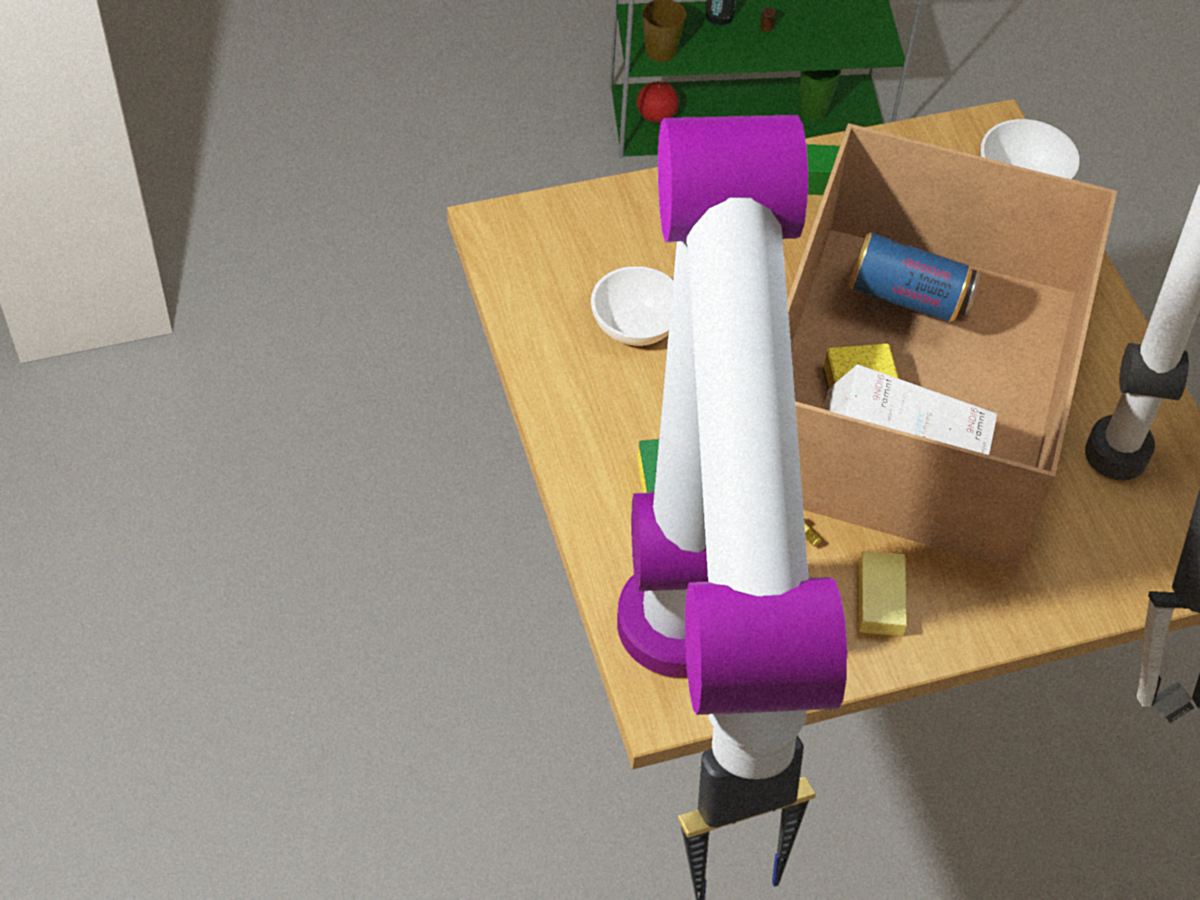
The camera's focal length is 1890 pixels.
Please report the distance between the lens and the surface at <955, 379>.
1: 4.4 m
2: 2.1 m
2

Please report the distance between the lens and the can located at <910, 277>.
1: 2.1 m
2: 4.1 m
1

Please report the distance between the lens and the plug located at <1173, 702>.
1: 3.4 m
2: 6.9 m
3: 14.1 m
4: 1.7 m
4

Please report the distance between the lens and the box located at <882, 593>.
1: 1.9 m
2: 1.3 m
1

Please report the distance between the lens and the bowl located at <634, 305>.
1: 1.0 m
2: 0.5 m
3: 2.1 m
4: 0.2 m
3

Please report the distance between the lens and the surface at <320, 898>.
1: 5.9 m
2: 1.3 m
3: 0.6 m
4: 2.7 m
4

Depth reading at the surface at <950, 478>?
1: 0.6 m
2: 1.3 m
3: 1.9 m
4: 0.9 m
3

